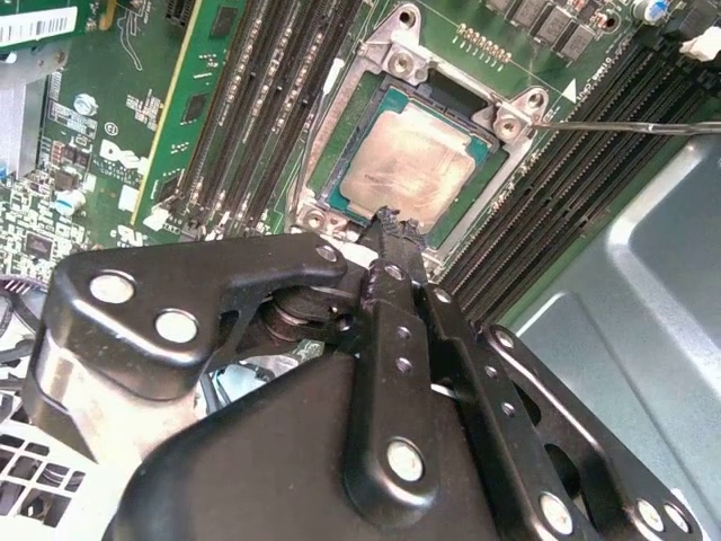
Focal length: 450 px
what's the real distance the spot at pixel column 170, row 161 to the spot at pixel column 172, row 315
0.107 meters

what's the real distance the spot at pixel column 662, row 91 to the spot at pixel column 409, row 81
0.092 meters

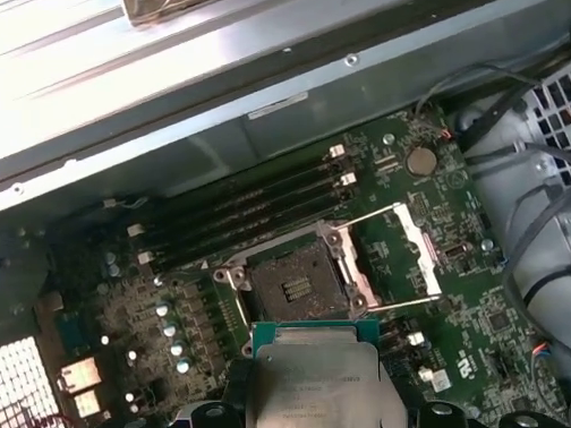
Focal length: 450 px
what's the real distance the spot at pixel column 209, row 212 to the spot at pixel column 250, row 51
0.133 meters

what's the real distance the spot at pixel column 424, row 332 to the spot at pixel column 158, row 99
0.236 meters

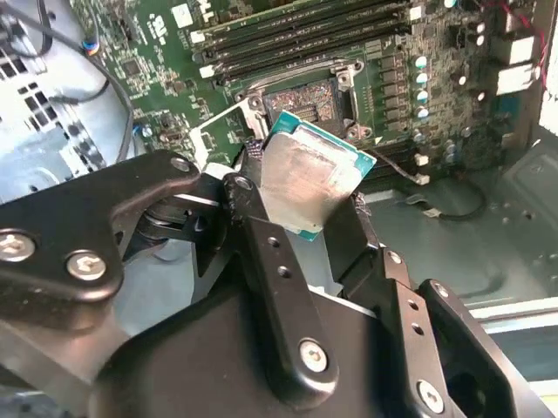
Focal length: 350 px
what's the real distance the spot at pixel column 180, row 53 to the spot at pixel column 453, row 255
0.252 meters

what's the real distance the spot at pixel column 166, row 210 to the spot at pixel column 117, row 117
0.244 meters

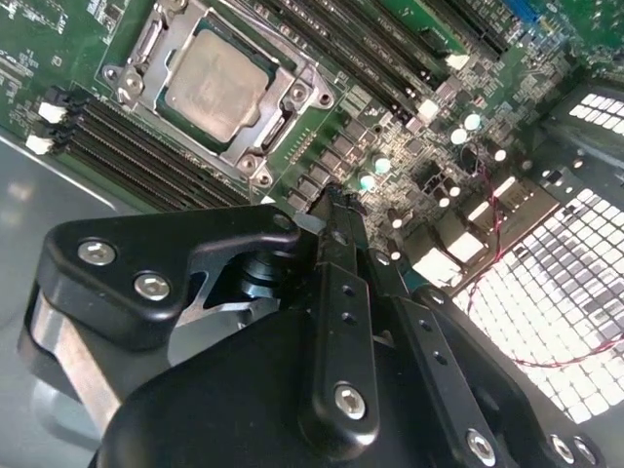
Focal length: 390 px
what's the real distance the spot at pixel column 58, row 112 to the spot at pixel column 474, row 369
0.212 meters

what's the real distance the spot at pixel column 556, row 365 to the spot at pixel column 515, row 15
0.153 meters

